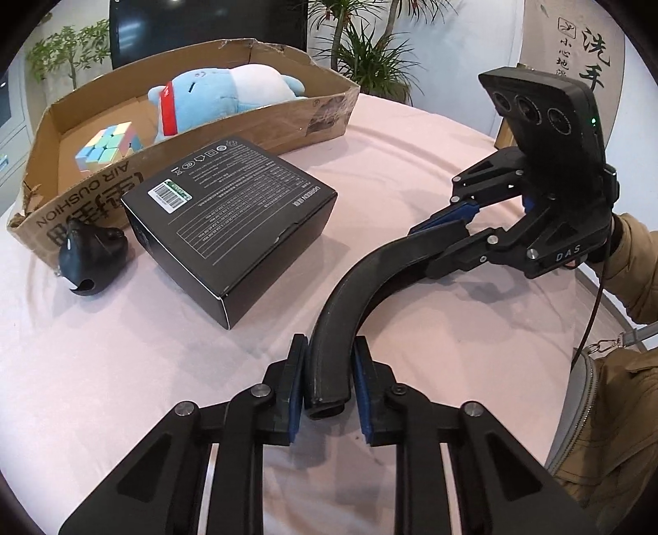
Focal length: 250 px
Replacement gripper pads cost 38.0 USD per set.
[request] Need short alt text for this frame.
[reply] Gripper jaws over a cluttered table
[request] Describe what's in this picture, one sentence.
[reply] A gripper's black jaws reach over a pale pink cloth-covered table holding a black box, a computer mouse and an open cardboard box with a plush toy and a puzzle cube, while another black handheld device is held at the right.
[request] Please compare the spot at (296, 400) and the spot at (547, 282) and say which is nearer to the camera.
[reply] The spot at (296, 400), by the look of it.
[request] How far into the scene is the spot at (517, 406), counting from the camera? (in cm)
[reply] The camera is 11.0 centimetres from the spot at (517, 406).
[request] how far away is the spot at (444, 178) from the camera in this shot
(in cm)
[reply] Maybe 25.6 centimetres.
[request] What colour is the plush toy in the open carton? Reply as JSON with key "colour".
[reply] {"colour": "light blue and white"}
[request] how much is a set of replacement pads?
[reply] A set of replacement gripper pads costs 38.0 USD.
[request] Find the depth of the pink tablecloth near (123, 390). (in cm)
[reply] The pink tablecloth near (123, 390) sits about 9.4 centimetres away.
